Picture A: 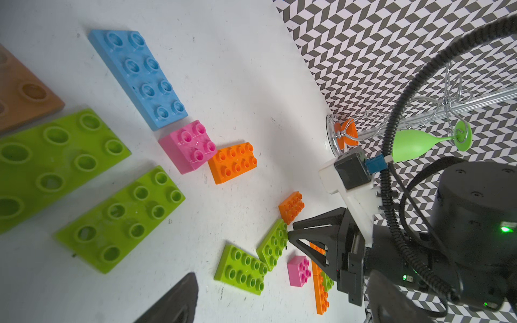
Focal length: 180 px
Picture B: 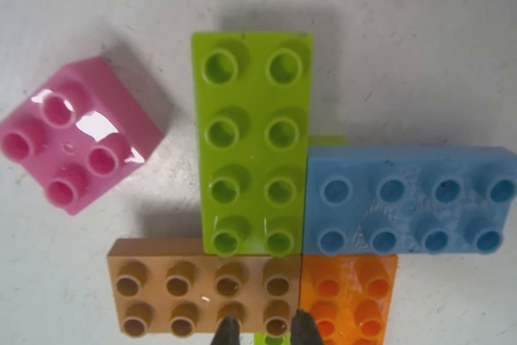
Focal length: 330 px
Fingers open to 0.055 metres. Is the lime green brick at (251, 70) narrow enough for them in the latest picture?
Yep
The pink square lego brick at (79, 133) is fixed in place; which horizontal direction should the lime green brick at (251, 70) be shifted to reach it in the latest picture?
Left
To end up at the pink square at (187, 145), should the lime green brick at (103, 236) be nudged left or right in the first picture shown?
Right
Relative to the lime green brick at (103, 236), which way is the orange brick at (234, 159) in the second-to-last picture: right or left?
Right
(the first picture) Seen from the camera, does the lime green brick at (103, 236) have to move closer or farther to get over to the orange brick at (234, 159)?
Farther
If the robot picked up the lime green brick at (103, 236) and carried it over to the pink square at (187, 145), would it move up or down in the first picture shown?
Up
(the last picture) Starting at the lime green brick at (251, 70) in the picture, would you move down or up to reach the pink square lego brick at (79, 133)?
Down
